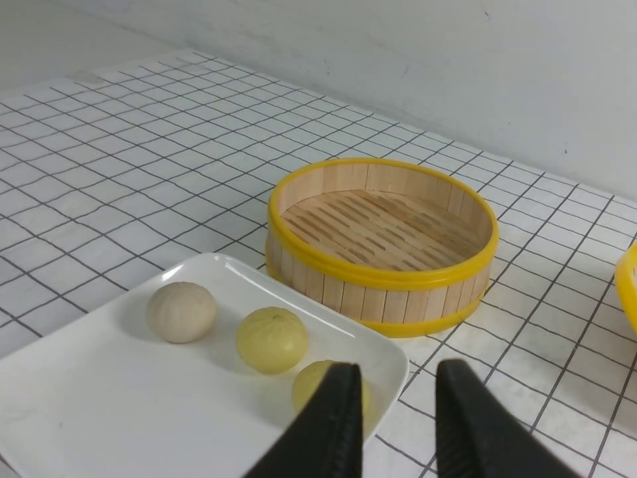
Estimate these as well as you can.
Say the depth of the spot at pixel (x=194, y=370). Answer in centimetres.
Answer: 47 cm.
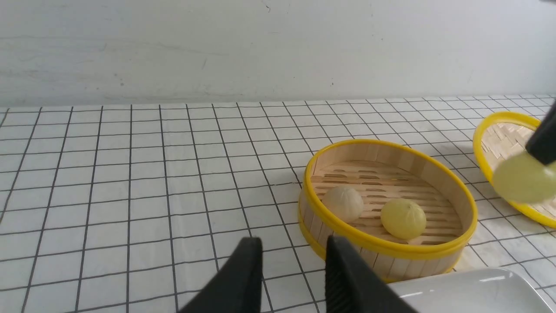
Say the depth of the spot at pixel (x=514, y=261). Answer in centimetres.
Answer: 52 cm.
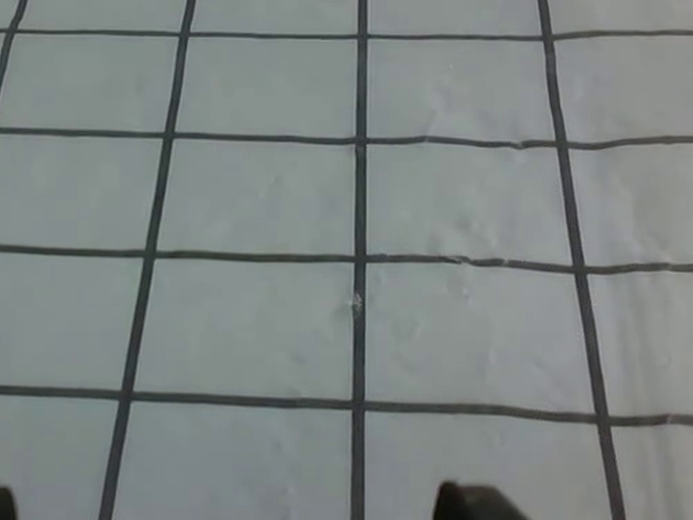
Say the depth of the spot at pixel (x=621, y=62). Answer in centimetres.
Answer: 34 cm.
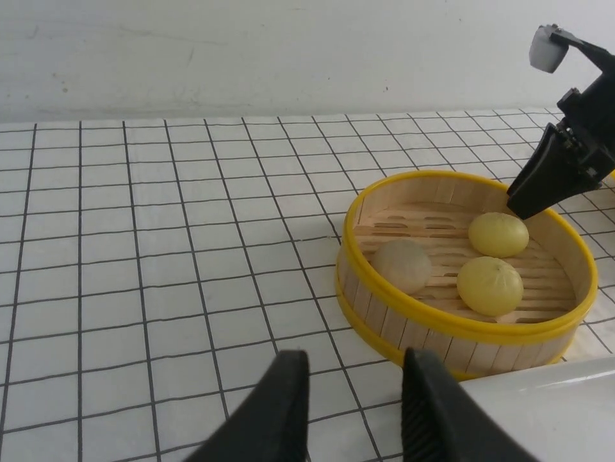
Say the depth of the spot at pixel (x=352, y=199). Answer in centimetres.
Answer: 65 cm.
